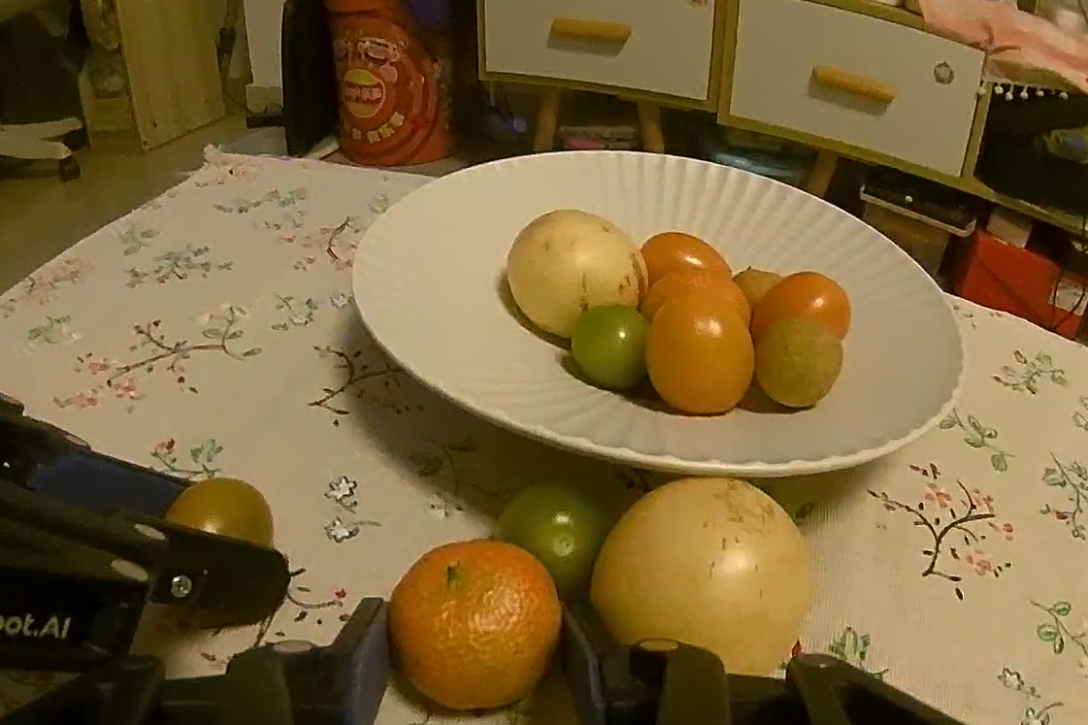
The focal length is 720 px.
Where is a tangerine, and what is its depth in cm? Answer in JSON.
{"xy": [473, 623], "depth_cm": 13.0}
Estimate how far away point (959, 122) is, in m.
0.748
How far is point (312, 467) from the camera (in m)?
0.217
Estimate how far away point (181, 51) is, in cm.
148.2
